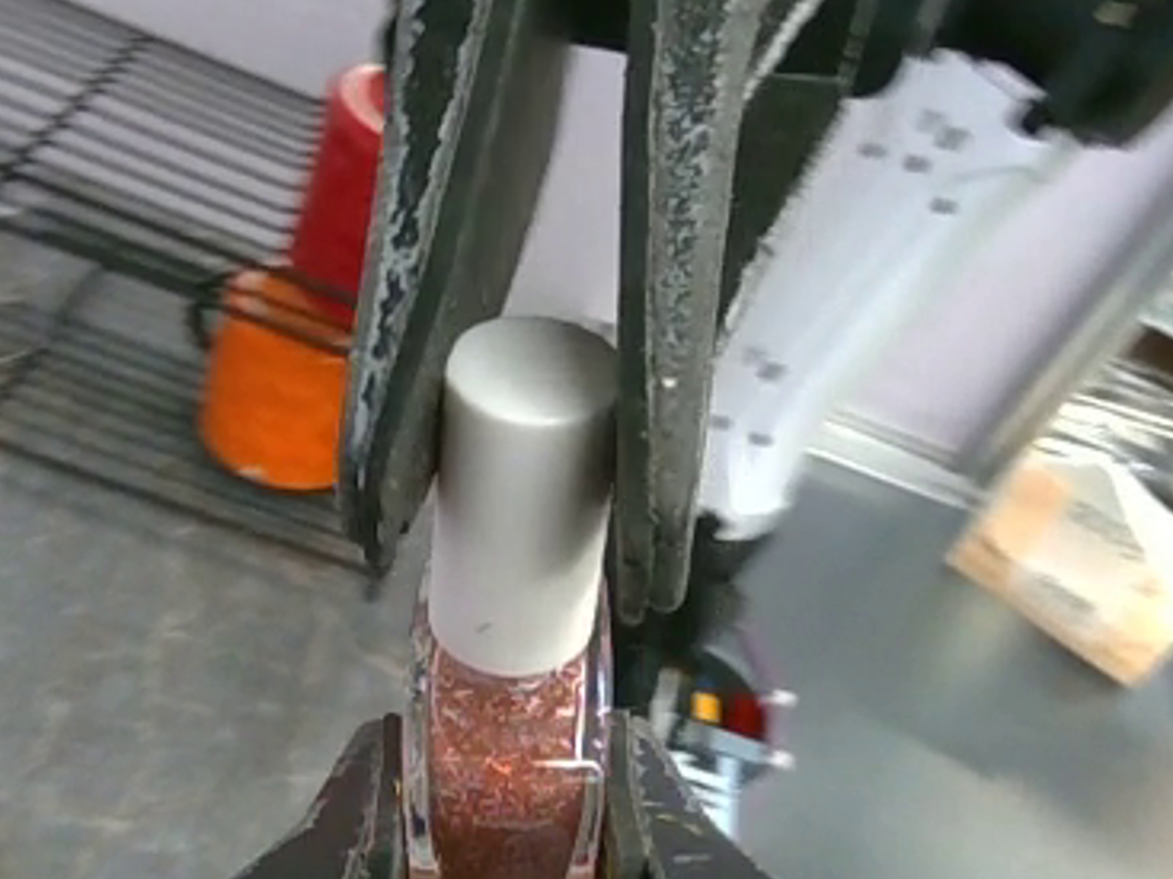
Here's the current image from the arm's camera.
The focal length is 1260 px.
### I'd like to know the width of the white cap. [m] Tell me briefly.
Close to 0.015 m.

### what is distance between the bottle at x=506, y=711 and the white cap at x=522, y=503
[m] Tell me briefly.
Looks like 0.024 m.

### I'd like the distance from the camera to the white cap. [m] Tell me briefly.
Approximately 0.105 m.

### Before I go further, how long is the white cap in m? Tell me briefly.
0.033 m, roughly.

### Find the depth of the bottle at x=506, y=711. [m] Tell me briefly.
0.120 m, roughly.

